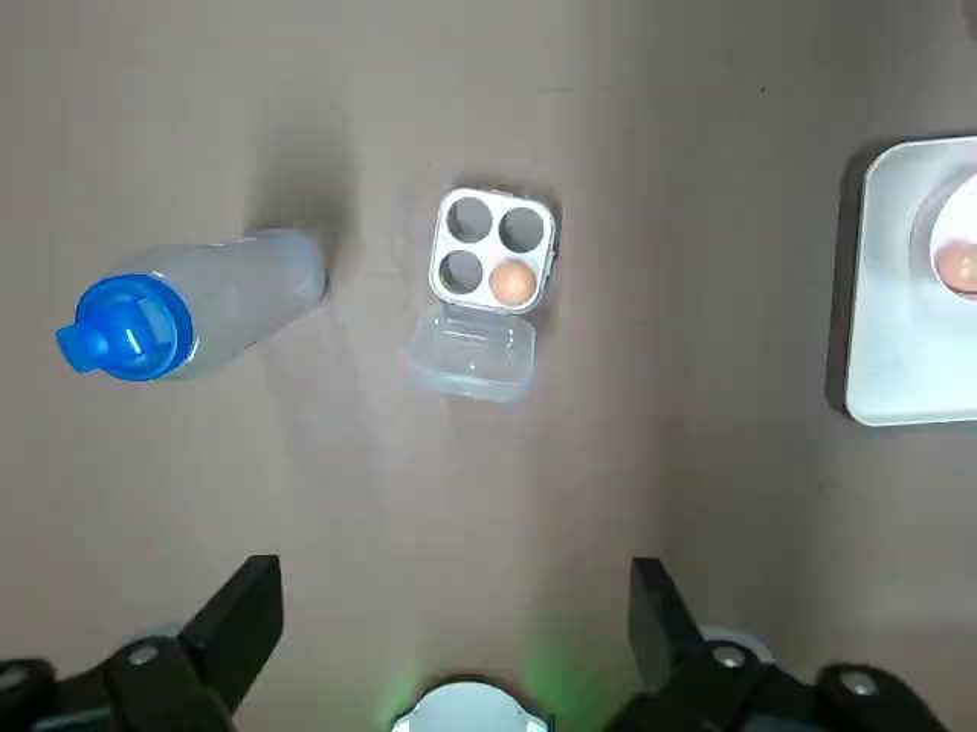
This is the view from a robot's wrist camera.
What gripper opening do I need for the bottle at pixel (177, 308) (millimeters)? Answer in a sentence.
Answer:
The true width of the bottle at pixel (177, 308) is 86 millimeters.
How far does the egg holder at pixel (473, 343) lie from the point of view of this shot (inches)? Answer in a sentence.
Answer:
The range from the camera to the egg holder at pixel (473, 343) is 20.8 inches.
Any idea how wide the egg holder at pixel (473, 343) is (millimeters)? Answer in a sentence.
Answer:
For the egg holder at pixel (473, 343), the width is 98 millimeters.
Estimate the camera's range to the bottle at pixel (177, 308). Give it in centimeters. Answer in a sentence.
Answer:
Relative to the camera, the bottle at pixel (177, 308) sits at a depth of 34.8 centimeters.
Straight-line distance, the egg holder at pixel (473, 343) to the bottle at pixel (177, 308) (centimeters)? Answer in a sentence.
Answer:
Measured in 3D, the distance from the egg holder at pixel (473, 343) to the bottle at pixel (177, 308) is 24.7 centimeters.
